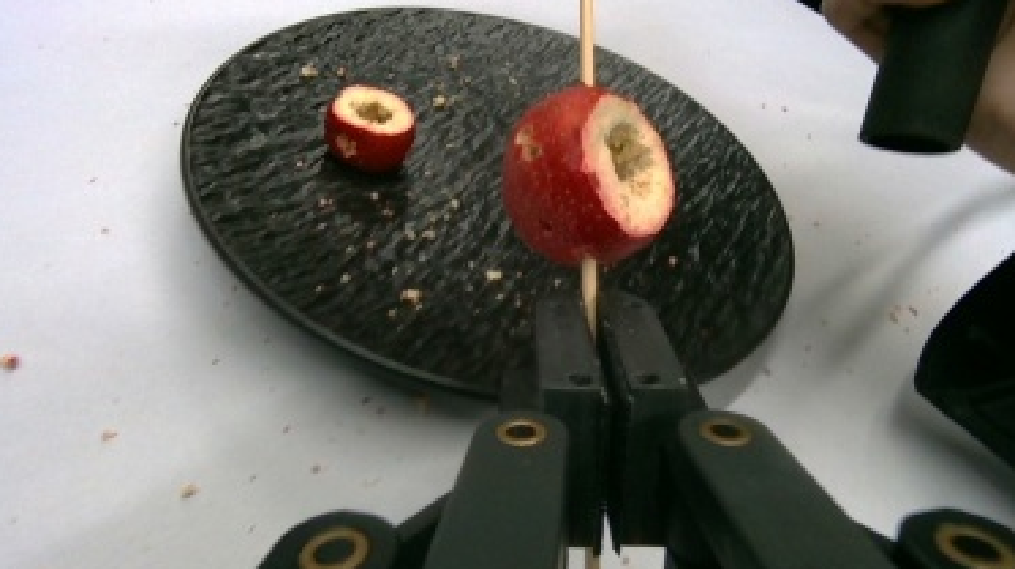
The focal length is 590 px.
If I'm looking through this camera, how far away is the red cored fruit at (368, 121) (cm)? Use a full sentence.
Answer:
From the look of it, the red cored fruit at (368, 121) is 19cm from the camera.
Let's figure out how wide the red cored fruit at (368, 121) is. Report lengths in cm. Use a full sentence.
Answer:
The physical width of the red cored fruit at (368, 121) comes out to 3cm.
